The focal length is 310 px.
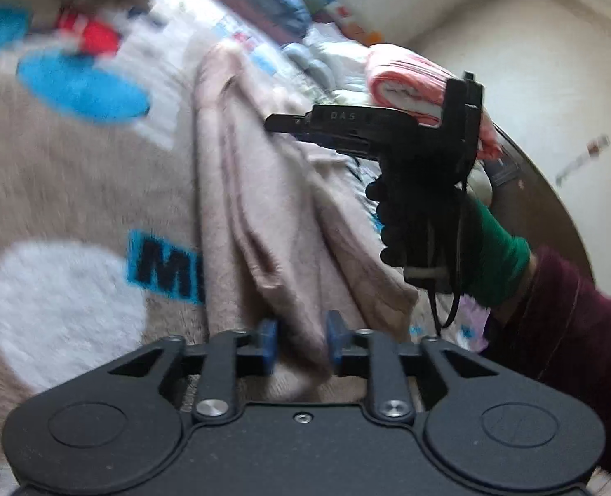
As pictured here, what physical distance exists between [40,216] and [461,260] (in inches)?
11.63

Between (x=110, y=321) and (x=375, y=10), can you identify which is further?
(x=375, y=10)

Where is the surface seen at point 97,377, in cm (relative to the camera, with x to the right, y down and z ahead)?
(-5.3, 3.3, 6.1)

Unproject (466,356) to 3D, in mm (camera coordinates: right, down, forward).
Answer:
(48, 33, 79)

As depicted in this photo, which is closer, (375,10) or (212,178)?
(212,178)

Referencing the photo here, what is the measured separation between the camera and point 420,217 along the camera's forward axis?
23.0 cm

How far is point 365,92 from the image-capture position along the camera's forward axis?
1085 millimetres

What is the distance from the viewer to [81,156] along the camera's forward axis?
0.468 feet

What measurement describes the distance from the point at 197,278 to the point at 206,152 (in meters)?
0.103

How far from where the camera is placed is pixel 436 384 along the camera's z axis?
7.3 centimetres

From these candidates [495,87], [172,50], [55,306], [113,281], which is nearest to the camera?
[55,306]

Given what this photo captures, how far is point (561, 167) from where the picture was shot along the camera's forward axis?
0.994 m

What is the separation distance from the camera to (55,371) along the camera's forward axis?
0.084 metres

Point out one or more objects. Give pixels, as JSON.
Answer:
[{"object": "dark maroon sleeve", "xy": [567, 312]}]

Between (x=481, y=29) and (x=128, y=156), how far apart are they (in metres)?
2.200

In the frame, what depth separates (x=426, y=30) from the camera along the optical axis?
1600mm

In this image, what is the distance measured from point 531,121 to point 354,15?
1.174 metres

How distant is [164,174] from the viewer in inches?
7.46
